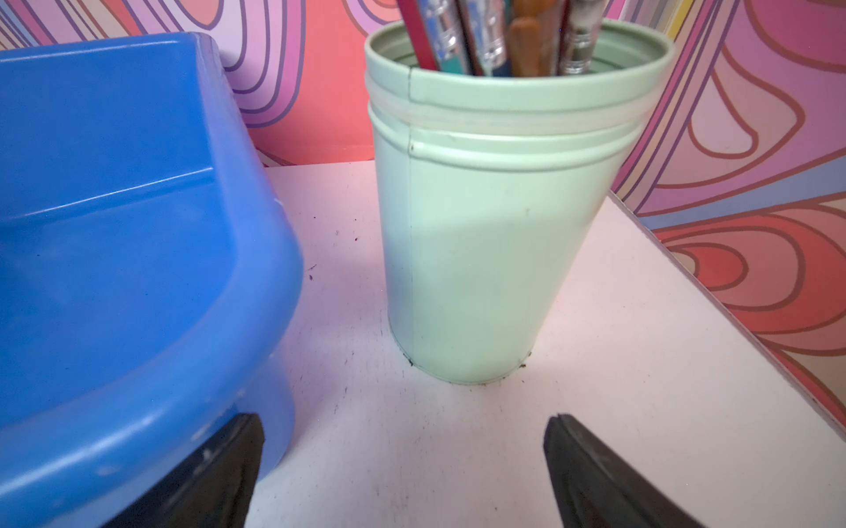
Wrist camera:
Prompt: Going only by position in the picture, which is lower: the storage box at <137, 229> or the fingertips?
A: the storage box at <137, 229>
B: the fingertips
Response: B

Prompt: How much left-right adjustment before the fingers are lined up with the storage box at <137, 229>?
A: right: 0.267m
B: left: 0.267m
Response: B

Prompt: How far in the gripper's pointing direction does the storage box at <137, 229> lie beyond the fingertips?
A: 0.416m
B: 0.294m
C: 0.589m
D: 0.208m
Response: D

